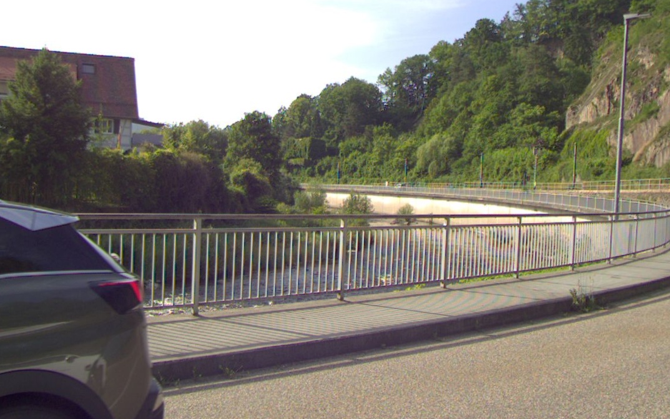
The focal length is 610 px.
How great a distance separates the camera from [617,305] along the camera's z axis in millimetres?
10723

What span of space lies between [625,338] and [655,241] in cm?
1532

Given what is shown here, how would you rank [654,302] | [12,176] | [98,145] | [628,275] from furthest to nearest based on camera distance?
[98,145], [12,176], [628,275], [654,302]

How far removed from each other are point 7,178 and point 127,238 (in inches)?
1625

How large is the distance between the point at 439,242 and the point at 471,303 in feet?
5.20

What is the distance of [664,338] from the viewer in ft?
26.0

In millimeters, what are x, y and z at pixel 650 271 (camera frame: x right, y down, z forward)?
(6628, 1257, 13995)

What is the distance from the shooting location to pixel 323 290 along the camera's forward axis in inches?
344

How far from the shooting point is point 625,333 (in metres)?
8.28

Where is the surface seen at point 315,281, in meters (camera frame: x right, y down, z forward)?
(-0.29, 0.97, 8.69)

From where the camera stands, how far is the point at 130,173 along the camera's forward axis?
148 feet

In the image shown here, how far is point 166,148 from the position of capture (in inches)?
1881

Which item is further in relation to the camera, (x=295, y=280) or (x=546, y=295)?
(x=546, y=295)

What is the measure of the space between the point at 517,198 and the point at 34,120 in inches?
2311

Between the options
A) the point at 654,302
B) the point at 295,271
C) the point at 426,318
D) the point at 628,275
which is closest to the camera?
the point at 426,318

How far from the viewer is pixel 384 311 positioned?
8221 millimetres

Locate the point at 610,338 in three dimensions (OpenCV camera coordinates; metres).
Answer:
(3.31, 1.50, 7.96)

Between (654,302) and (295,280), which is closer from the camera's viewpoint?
(295,280)

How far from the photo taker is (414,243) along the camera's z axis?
10072 mm

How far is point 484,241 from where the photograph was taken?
1165 cm

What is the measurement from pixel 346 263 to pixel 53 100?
37.8 metres

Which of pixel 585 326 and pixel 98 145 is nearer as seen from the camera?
pixel 585 326

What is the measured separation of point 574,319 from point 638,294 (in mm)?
3427
